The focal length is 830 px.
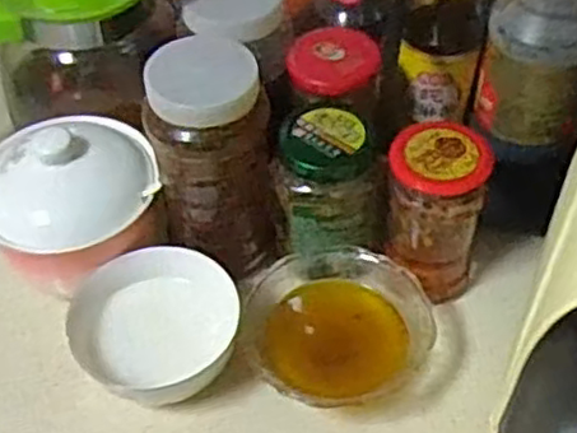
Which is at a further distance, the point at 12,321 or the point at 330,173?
the point at 12,321

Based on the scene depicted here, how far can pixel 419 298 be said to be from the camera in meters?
0.544

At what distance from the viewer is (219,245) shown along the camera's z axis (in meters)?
0.577

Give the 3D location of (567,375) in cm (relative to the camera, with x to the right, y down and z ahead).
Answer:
(11.4, 6.5, 33.3)

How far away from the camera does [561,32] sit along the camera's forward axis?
1.847ft

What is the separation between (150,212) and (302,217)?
0.350 ft

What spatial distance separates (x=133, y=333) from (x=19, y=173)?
134 mm

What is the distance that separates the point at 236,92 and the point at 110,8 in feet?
0.509

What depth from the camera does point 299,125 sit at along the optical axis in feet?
1.782

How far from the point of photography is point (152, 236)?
58.8cm

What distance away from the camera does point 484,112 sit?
0.635m

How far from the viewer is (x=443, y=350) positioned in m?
0.575

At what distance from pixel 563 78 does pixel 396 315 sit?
0.659 ft

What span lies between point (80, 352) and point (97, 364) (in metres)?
0.014

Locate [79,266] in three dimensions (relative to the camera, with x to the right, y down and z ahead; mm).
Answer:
(-145, 36, 573)

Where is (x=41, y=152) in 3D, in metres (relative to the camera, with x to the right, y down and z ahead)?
(-0.161, -0.041, 0.547)

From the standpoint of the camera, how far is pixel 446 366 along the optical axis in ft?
1.866

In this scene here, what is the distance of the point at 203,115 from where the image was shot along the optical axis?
507 mm

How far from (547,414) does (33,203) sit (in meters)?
0.366
